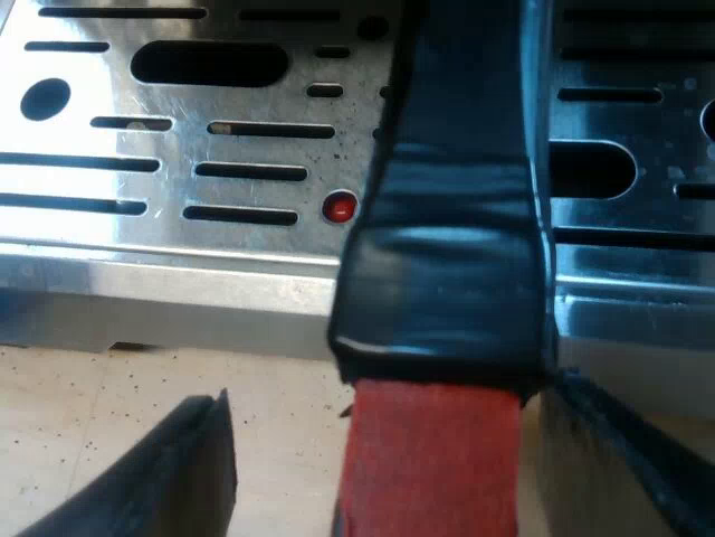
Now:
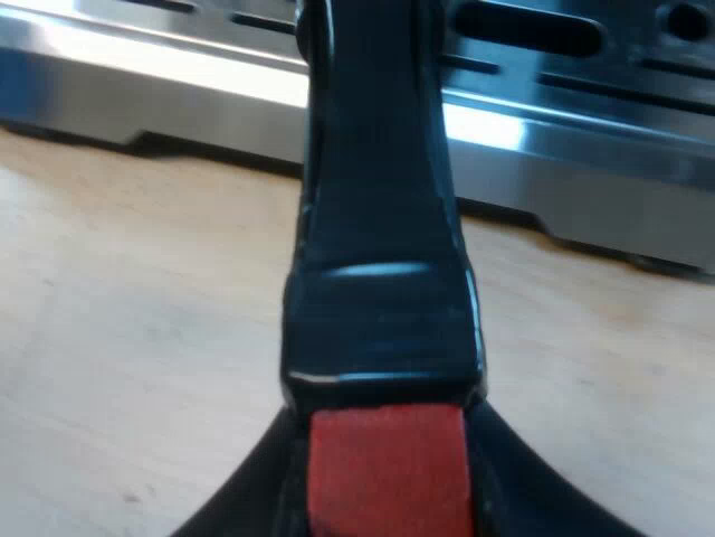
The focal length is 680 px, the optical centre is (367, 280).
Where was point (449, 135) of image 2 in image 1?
hidden
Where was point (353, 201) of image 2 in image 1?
moved
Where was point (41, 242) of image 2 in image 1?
[39, 470]
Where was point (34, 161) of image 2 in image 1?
[24, 372]
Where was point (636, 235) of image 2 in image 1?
[709, 403]
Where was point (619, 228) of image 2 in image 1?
[686, 397]
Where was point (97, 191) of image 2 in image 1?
[91, 400]
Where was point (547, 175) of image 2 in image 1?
[584, 353]
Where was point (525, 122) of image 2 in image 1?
hidden
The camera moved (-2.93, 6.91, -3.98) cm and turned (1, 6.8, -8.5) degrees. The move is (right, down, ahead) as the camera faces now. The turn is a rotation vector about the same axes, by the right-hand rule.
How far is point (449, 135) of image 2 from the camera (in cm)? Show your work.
Same point in image 1: hidden, so can't triangulate
Depth by eye ≈ 24.2 cm
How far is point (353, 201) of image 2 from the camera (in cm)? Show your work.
Same point in image 1: it moved, so can't triangulate
Depth by eye ≈ 9.8 cm
